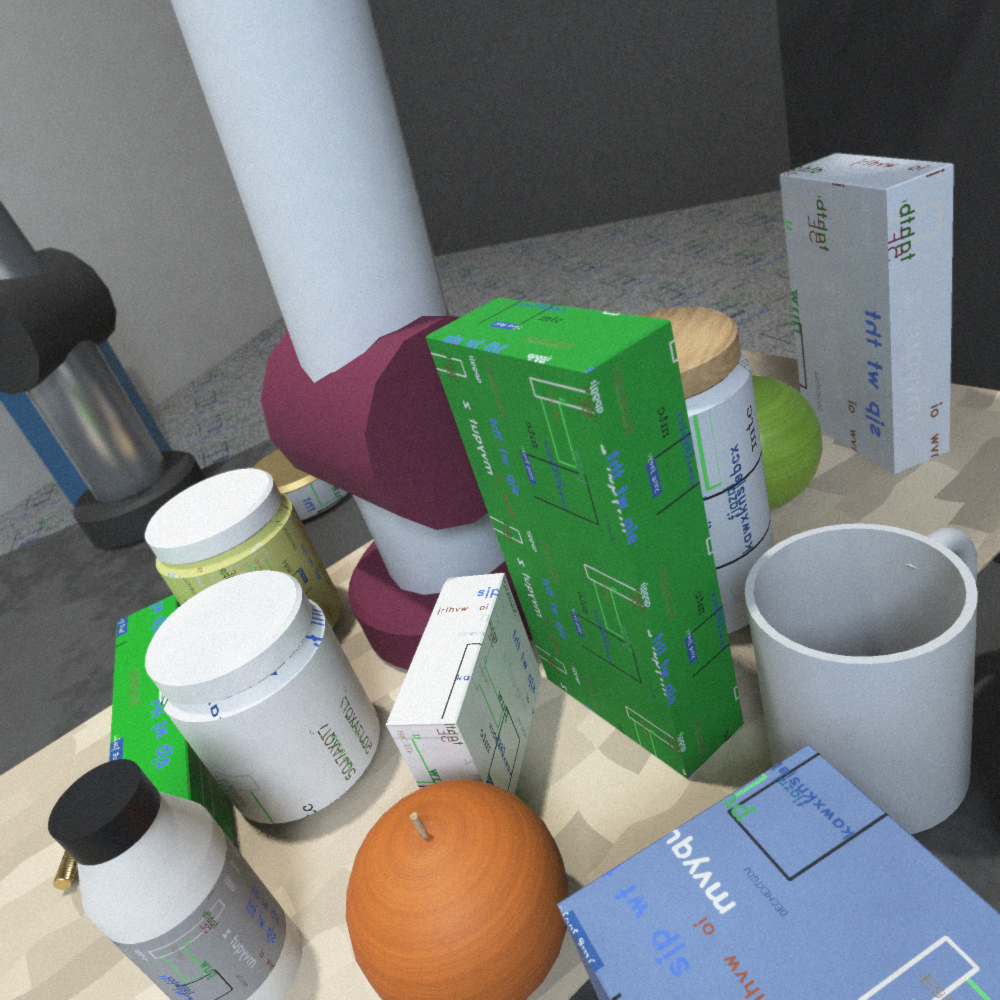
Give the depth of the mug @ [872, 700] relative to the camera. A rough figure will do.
9 inches
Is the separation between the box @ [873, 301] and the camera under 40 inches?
yes
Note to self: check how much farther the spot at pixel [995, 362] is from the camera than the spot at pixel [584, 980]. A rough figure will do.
19 inches
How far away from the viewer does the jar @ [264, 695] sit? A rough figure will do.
13 inches
